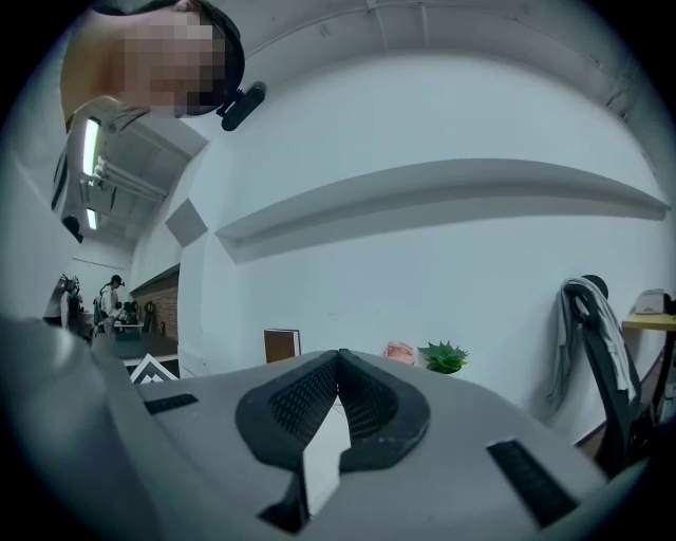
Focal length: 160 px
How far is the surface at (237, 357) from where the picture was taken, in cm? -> about 71.0 centimetres
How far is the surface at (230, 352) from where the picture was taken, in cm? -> about 68.5 centimetres
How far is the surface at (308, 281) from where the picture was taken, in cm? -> about 64.1 centimetres
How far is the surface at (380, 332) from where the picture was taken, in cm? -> about 52.1 centimetres
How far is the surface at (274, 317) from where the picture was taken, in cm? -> about 67.5 centimetres
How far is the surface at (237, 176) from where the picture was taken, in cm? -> about 70.9 centimetres
